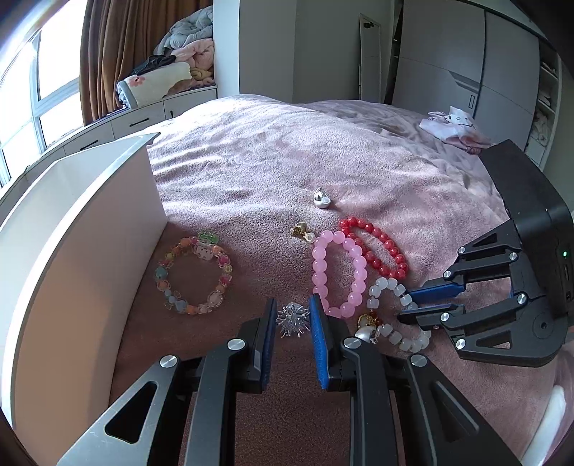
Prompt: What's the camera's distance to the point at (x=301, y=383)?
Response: It's roughly 121 millimetres from the lens.

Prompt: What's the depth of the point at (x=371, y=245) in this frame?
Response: 207 millimetres or so.

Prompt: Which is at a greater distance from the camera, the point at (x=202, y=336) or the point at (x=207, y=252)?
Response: The point at (x=207, y=252).

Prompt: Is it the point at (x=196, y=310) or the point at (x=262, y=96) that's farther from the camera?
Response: The point at (x=262, y=96) is more distant.

